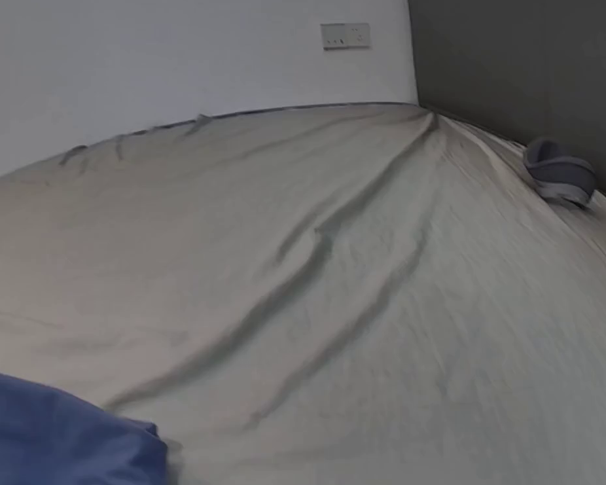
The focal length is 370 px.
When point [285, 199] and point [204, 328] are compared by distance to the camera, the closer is point [204, 328].
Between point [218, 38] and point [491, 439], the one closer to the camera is point [491, 439].
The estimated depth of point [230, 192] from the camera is 23.3 in.
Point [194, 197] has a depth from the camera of 23.4 in.
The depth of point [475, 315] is 12.2 in.
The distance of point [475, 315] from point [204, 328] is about 9.5 in.
